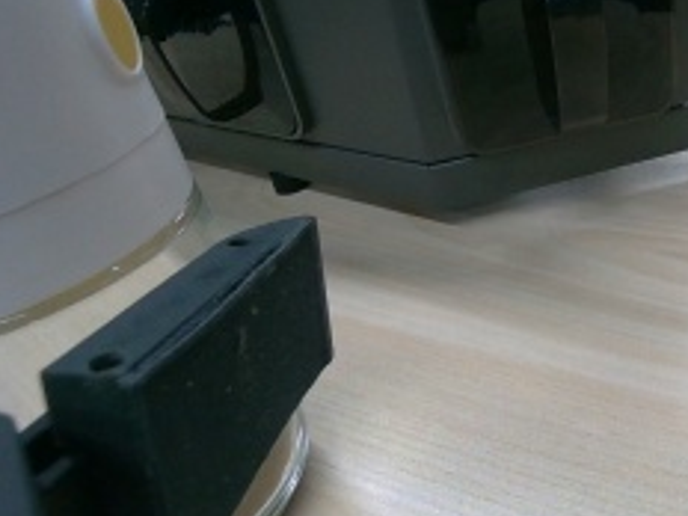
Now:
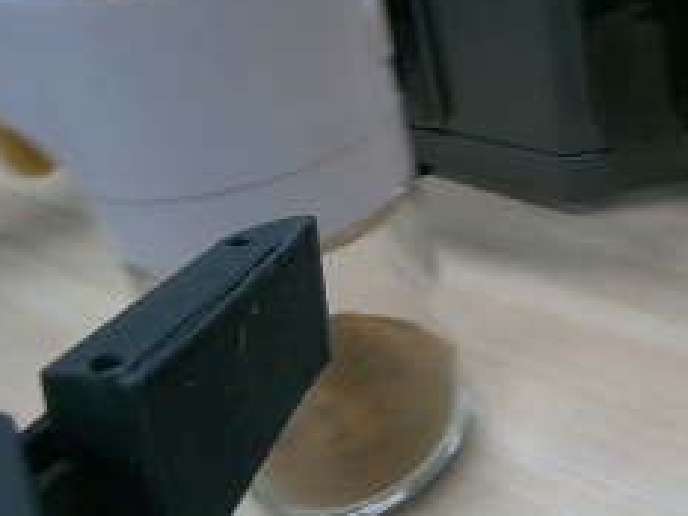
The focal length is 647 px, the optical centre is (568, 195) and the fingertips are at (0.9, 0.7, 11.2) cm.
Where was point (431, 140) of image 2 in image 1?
[300, 153]
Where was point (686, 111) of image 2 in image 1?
[551, 109]
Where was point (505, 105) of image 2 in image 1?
[366, 113]
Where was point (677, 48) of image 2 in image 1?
[537, 43]
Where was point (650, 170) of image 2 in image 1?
[527, 172]
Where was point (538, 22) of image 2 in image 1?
[385, 23]
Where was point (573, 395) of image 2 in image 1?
[433, 432]
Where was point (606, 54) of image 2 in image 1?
[463, 53]
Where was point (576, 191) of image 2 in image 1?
[451, 199]
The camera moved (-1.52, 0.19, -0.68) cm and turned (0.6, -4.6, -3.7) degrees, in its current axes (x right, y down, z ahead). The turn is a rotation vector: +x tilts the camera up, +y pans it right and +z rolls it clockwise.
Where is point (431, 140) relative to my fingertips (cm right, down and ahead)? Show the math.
Match in image 1: (300, 153)
Lens distortion: small
Corrected for the turn = (300, 153) rotated by (-0.6, 4.6, 3.7) degrees = (362, 146)
Shift in x = 362 - 431 = -69 px
Pixels from centre = 362 - 568 = -206 px
Depth = (focal length × move right - pixels from centre × move ahead) / shift = (647 × (-1.52) - (-206) × (-0.68)) / (-69) = (-983.44 - 140.08) / (-69) = -1123.52 / (-69) = 16.3 cm
Right of the camera = (x - centre x) × depth / focal length = (431 - 568) × 16.3 / 647 = -3.5 cm
Down from the camera = (y - centre y) × depth / focal length = (140 - 195) × 16.3 / 647 = -1.4 cm
Offset = (right, down, depth) - fingertips = (-3.5, -1.4, 16.3) - (0.9, 0.7, 11.2) = (-4.4, -2.1, 5.1) cm
Would closing now pinch that exact spot? no
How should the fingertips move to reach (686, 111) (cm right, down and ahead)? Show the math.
Match in image 1: (551, 109)
Lens distortion: small
Corrected for the turn = (551, 109) rotated by (-0.6, 4.6, 3.7) degrees = (608, 117)
Shift in x = 608 - 686 = -78 px
Pixels from centre = 608 - 568 = 40 px
Depth = (focal length × move right - pixels from centre × move ahead) / shift = (647 × (-1.52) - 40 × (-0.68)) / (-78) = (-983.44 - (-27.2)) / (-78) = -956.24 / (-78) = 12.3 cm
Right of the camera = (x - centre x) × depth / focal length = (686 - 568) × 12.3 / 647 = 2.2 cm
Down from the camera = (y - centre y) × depth / focal length = (111 - 195) × 12.3 / 647 = -1.6 cm
Offset = (right, down, depth) - fingertips = (2.2, -1.6, 12.3) - (0.9, 0.7, 11.2) = (1.3, -2.3, 1.1) cm
Would closing now pinch that exact spot? no
